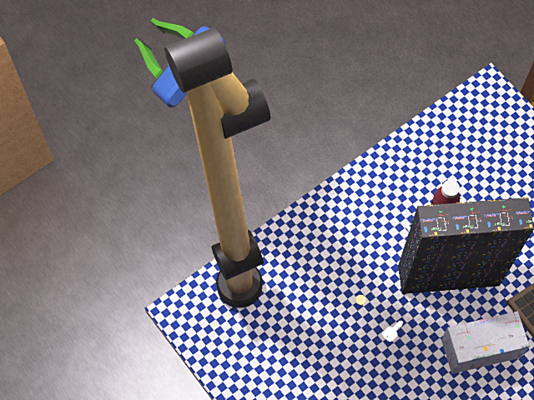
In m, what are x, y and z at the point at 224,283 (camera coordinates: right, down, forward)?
(-0.076, 0.152, 2.059)

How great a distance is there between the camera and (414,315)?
2.073 m

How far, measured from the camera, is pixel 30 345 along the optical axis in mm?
2749

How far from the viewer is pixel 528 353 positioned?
204.5 cm

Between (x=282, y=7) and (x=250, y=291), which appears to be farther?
(x=282, y=7)

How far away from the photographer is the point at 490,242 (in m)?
1.865

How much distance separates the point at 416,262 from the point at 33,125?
117.6cm

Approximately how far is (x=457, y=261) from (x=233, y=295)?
40.7cm

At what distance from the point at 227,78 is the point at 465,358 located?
73.9 cm

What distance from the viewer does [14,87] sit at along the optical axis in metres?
2.540

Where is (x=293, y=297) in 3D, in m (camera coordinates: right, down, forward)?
(0.048, 0.179, 2.085)

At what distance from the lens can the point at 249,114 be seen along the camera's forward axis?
62.22 inches

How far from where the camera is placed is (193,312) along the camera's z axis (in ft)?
6.807

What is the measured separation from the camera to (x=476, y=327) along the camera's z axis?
198.3cm

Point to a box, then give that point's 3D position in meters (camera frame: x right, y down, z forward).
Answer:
[485, 342], at (0.378, 0.248, 1.972)

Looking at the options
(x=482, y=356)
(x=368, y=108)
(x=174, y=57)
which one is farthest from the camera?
(x=368, y=108)

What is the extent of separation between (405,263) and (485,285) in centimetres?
17.6

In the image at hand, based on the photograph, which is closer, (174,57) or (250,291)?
(174,57)
